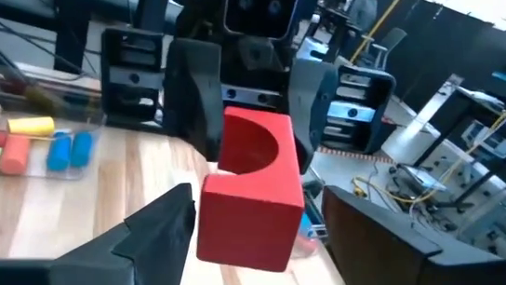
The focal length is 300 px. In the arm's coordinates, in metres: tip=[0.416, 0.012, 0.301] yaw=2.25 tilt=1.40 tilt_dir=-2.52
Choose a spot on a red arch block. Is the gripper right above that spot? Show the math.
Red arch block: at (250, 199)
Going straight down, the gripper lands at: (263, 197)
Error right in the image ≈ -0.011 m
Error up in the image ≈ -0.019 m
Image right, in the arm's axes = (cos(yaw), sin(yaw)) = (cos(2.25), sin(2.25)) = (-0.628, 0.778)
Image up, in the arm's axes = (-sin(yaw), cos(yaw)) = (-0.778, -0.628)
Move = error right · image right + error up · image up = -0.011 · (-0.628, 0.778) + (-0.019) · (-0.778, -0.628) = (0.022, 0.003) m
Goal = tip + move = (0.416, 0.012) + (0.022, 0.003) = (0.438, 0.015) m
Distance to move = √(0.022² + 0.003²) = 0.022 m
Lined up (within 0.02 m)? 0.022 ≥ 0.02, so no
